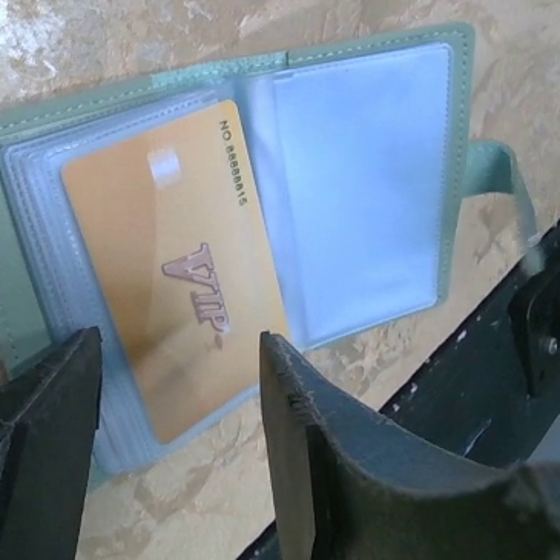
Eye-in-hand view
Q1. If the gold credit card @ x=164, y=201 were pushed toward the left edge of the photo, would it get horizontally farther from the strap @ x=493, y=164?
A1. yes

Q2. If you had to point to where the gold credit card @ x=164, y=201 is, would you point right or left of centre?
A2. left

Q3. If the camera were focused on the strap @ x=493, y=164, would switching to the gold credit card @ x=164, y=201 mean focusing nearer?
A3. yes

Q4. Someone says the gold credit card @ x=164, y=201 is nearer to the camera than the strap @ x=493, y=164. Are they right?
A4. yes

